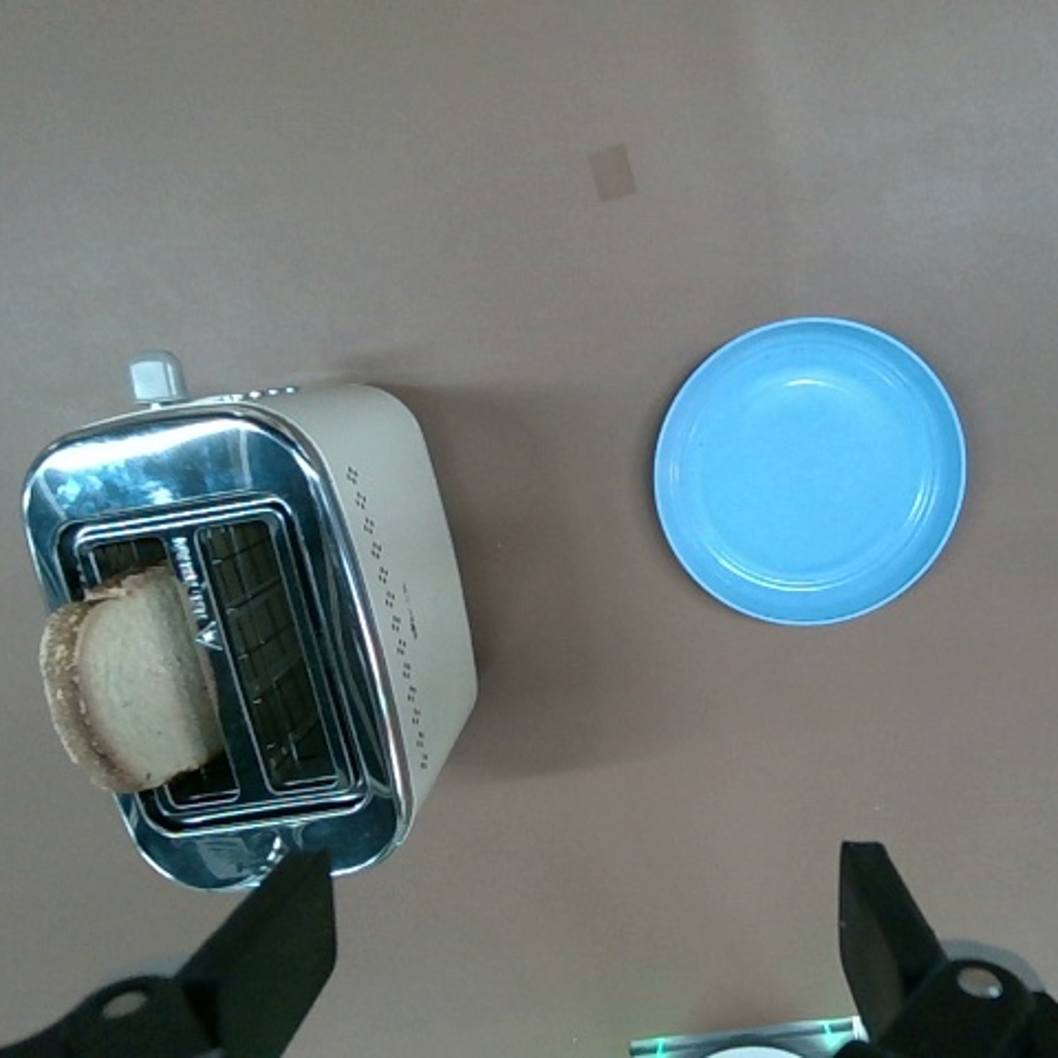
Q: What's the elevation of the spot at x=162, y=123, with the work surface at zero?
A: 0.0 inches.
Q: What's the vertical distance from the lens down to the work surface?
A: 22.2 inches.
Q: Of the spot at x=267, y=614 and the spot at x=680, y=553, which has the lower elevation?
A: The spot at x=680, y=553.
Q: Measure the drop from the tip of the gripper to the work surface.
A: 16.5 inches.
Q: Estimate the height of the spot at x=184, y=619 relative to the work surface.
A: 6.8 inches.
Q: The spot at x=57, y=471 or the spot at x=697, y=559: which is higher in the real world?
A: The spot at x=57, y=471.
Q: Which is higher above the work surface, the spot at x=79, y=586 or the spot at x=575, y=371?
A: The spot at x=79, y=586.
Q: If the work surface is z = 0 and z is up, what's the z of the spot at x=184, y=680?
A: 7.1 inches.
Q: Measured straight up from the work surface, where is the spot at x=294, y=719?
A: 6.3 inches.
